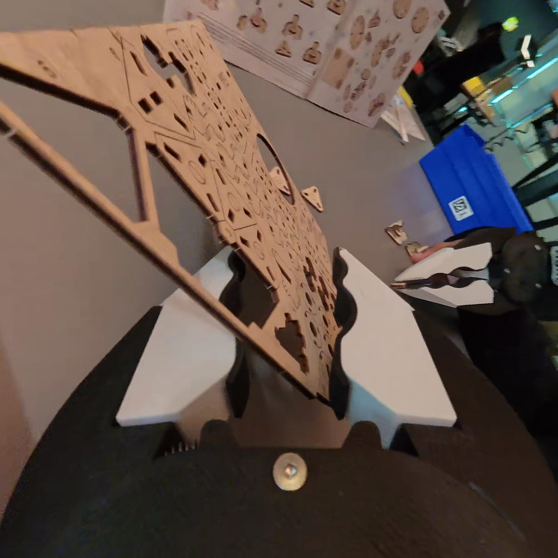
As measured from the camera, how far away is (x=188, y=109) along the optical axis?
0.100m

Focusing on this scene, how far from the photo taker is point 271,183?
155mm

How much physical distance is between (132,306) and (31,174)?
78 mm

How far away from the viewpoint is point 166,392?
0.227 ft

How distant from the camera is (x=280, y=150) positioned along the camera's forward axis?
0.286 m

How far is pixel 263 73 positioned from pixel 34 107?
9.12 inches

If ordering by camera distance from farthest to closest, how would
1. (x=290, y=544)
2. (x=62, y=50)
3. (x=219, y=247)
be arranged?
1. (x=219, y=247)
2. (x=62, y=50)
3. (x=290, y=544)

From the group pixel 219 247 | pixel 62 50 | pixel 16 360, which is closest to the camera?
pixel 62 50

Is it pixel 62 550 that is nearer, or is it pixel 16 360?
pixel 62 550

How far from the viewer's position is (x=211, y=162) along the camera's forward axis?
10.0cm

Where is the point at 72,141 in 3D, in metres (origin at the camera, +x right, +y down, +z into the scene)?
(-0.112, -0.075, 0.163)

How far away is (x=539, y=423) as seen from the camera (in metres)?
0.355

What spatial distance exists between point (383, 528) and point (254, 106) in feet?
1.051

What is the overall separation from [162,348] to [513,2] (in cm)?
701.3

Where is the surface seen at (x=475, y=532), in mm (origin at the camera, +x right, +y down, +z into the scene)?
(30, 38, 42)

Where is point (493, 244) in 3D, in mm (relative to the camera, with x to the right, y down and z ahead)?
(217, -35, 278)

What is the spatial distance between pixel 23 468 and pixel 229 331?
3.83 inches

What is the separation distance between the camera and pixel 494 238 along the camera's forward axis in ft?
0.911

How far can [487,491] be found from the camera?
5.0 cm

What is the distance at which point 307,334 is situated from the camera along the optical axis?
119 millimetres

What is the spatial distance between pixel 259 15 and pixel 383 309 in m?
0.318
